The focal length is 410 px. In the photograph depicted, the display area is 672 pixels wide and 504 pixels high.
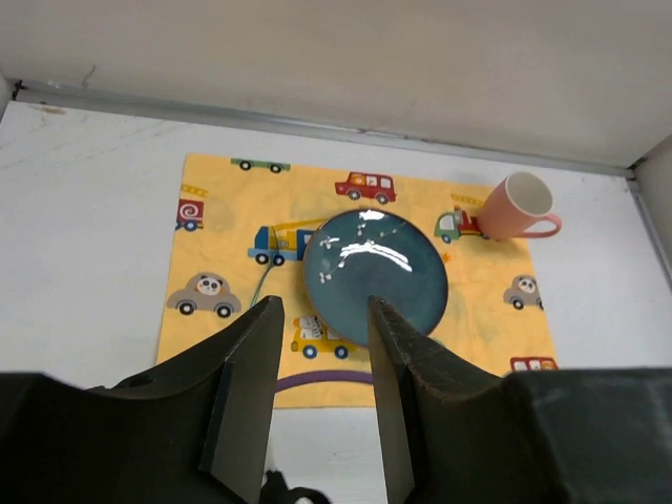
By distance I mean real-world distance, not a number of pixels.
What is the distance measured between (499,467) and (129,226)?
59.5cm

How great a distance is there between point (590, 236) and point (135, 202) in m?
0.765

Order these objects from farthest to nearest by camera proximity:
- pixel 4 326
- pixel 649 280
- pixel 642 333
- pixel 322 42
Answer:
pixel 649 280, pixel 642 333, pixel 322 42, pixel 4 326

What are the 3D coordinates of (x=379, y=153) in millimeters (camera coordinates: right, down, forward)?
(70, -180, 710)

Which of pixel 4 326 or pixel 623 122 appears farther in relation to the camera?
pixel 623 122

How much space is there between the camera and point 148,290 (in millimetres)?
521

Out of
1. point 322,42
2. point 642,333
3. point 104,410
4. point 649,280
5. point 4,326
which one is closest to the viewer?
point 104,410

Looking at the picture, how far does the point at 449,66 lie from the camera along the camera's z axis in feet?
2.025

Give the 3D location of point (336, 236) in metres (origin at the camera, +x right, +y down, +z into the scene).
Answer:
(-0.004, -0.031, 0.599)

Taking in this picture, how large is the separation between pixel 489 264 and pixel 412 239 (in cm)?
14.4

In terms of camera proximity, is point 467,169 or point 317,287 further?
point 467,169

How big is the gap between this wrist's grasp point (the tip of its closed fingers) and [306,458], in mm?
404

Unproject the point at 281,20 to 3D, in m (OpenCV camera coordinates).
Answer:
(-0.075, -0.312, 0.536)

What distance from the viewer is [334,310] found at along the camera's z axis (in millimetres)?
555

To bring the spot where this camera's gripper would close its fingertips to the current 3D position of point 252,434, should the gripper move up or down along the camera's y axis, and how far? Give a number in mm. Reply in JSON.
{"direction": "down", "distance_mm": 26}

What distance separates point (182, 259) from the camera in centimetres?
54.8

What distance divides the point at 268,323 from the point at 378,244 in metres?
0.507

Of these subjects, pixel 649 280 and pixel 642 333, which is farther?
pixel 649 280

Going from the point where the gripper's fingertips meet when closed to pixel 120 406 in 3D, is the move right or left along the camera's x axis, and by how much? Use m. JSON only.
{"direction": "left", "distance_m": 0.018}

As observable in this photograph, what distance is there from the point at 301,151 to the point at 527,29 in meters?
0.370

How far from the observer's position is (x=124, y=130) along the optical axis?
2.003 ft

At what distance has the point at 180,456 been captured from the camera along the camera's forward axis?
6.0 cm

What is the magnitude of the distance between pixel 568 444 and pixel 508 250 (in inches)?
27.94

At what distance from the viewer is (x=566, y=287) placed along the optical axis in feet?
2.243

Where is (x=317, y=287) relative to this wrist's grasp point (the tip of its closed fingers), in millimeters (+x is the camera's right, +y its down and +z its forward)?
(-23, 24, 411)

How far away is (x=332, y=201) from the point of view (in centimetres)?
64.4

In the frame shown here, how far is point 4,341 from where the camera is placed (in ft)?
1.508
